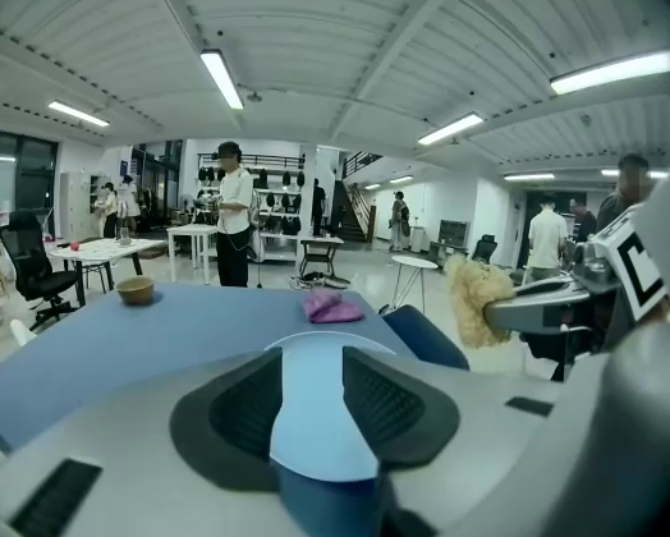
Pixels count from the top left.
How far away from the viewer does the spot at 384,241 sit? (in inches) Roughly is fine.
207
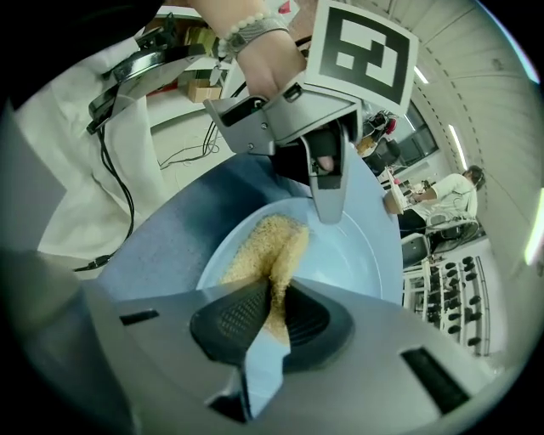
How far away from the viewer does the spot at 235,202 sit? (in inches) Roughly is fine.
5
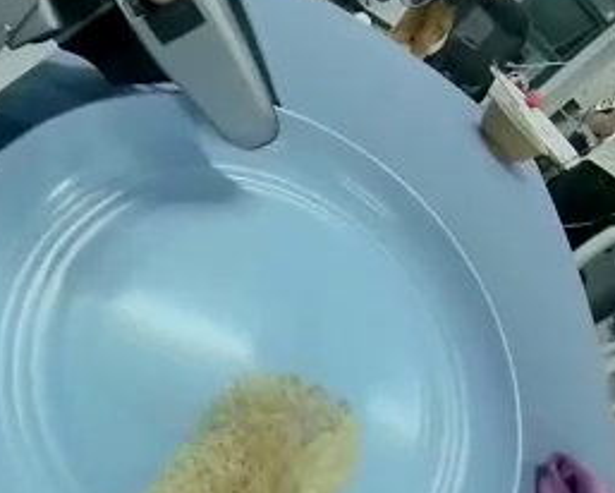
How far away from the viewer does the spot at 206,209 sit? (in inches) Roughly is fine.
7
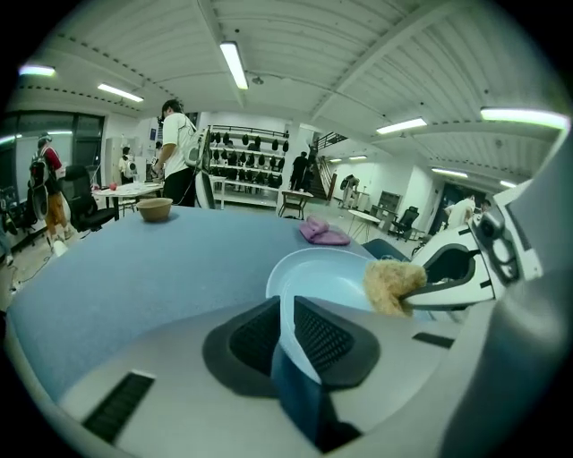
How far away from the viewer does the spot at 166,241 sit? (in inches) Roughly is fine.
10
